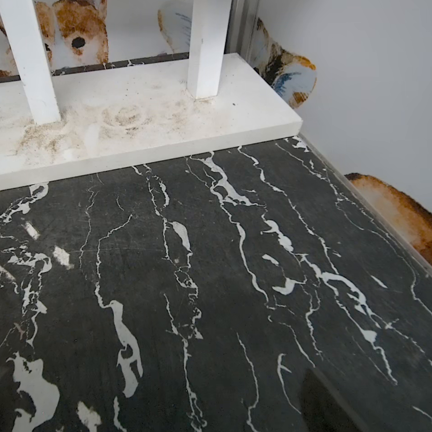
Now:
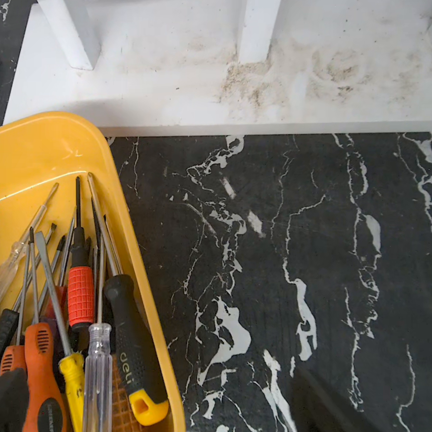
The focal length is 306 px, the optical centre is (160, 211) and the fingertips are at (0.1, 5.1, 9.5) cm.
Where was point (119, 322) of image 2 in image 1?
out of view
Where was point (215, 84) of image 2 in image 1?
[12, 141]
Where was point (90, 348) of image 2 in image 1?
out of view
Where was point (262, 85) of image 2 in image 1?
[58, 136]
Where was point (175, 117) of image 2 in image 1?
out of view
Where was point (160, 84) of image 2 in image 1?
out of view
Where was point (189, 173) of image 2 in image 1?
out of view
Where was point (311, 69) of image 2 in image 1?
[102, 120]
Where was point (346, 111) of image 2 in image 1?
[134, 143]
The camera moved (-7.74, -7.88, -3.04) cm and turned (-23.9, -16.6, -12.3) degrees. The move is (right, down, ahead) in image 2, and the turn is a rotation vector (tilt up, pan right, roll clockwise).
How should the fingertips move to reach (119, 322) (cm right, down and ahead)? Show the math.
Match in image 1: out of view, so can't triangulate
Estimated depth ≈ 20.3 cm
Right of the camera ≈ -2.7 cm
Down from the camera ≈ 6.9 cm
Offset = (right, down, depth) − fingertips = (-2.7, 6.9, 20.3) − (0.1, 5.1, 9.5) = (-2.8, 1.8, 10.8) cm
Between the fingers? no
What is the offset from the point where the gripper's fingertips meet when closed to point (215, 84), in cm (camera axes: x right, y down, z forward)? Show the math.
Match in image 1: (12, 141)
Lens distortion: small
Corrected for the turn = (12, 141) rotated by (23.9, 16.6, 12.3) degrees = (125, -29)
Disparity in y = -29 − 84 = -113 px
Pixels from centre = -29 − 211 = -240 px
Depth = (focal length × move down − pixels from centre × move ahead) / disparity = (306 × (-7.88) − (-240) × (-3.04)) / (-113) = (-2411.28 − 729.6) / (-113) = -3140.88 / (-113) = 27.8 cm
Right of the camera ≈ 5.0 cm
Down from the camera ≈ -10.9 cm
Offset = (right, down, depth) − fingertips = (5.0, -10.9, 27.8) − (0.1, 5.1, 9.5) = (4.9, -16.0, 18.3) cm
Between the fingers? no
